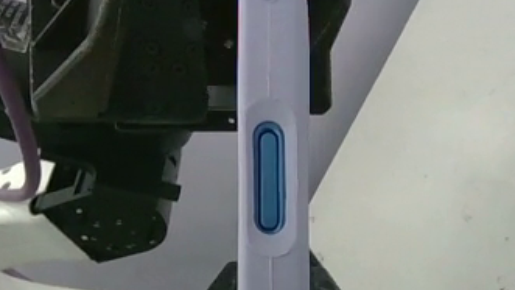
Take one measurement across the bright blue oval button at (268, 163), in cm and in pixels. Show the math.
Actual span ~ 1.8 cm
Edge pixels: (268, 123), (270, 232)
Span in the image = sqrt((270 - 268)**2 + (232 - 123)**2) = 109 px
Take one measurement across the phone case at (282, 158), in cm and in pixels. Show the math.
Actual span ~ 1.1 cm
Edge pixels: (238, 158), (307, 158)
Span in the image = 307 - 238 = 69 px
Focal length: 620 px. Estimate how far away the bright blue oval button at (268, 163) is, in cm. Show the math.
Distance = focal length * actual span / span in the image = 620 * 1.8 / 109 = 10.2 cm
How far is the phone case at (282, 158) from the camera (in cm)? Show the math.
Distance = focal length * actual span / span in the image = 620 * 1.1 / 69 = 9.9 cm
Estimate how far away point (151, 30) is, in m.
0.22
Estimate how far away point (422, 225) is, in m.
0.56
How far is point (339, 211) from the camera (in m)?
0.71
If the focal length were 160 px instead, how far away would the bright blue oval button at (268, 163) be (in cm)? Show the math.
Distance = focal length * actual span / span in the image = 160 * 1.8 / 109 = 2.6 cm
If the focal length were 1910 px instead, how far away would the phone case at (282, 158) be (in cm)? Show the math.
Distance = focal length * actual span / span in the image = 1910 * 1.1 / 69 = 30.4 cm
